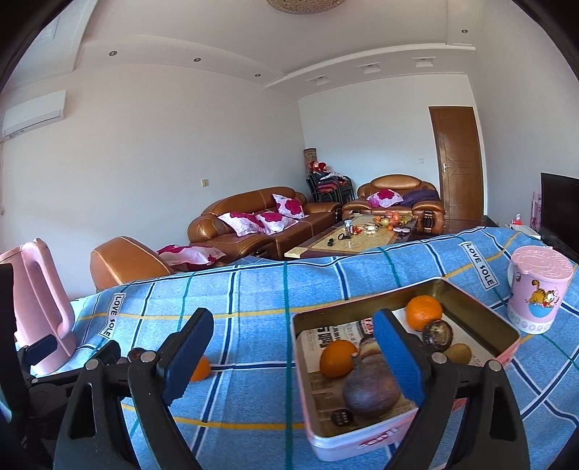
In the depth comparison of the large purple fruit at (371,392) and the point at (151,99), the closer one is the large purple fruit at (371,392).
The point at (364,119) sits 3.52 m from the camera.
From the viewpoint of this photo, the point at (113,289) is 0.33 m away.
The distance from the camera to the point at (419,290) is 0.24 m.
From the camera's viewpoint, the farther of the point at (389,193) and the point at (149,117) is the point at (389,193).
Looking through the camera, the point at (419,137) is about 3.13 m away.
